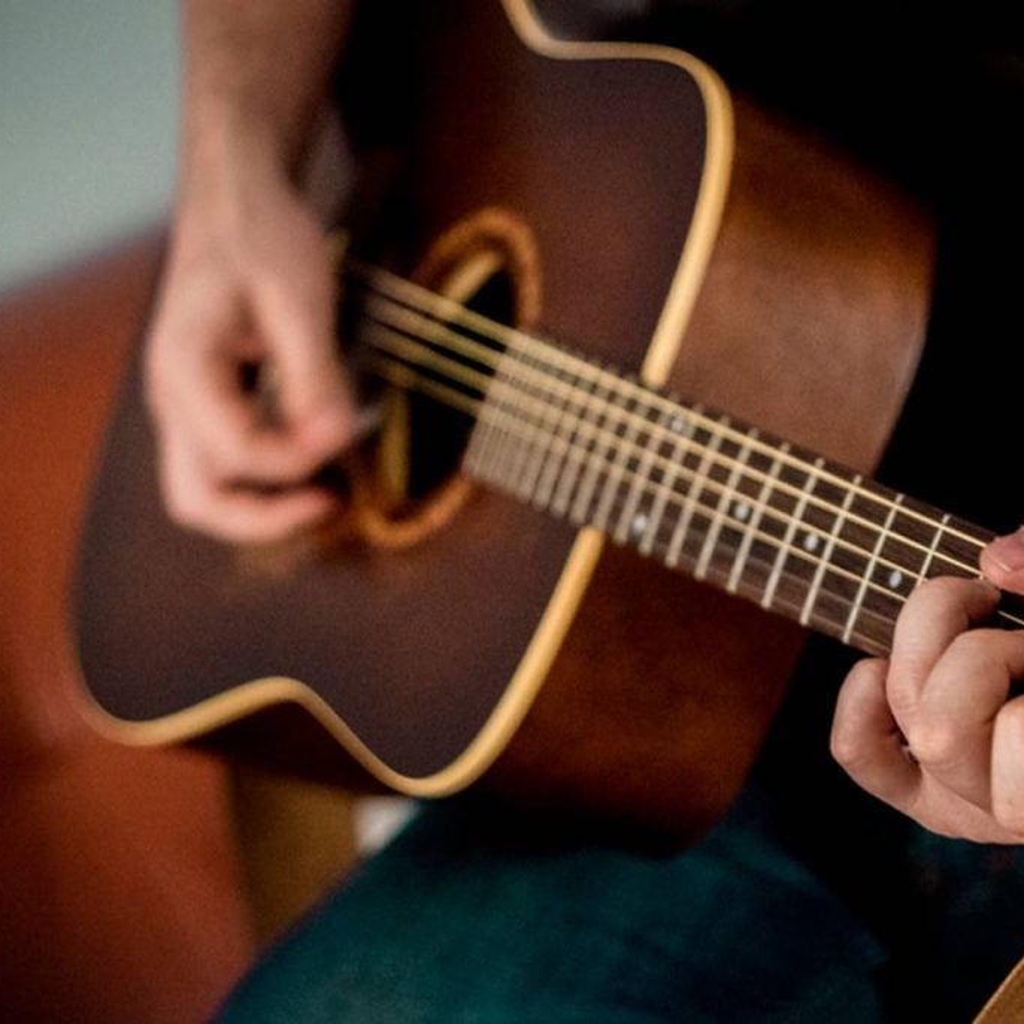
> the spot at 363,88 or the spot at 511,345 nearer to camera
the spot at 511,345
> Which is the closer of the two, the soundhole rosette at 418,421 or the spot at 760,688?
the spot at 760,688
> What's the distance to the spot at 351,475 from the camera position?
76.8 cm
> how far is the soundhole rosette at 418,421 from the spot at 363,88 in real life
16.0 cm
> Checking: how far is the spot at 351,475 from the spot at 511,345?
10.8 cm
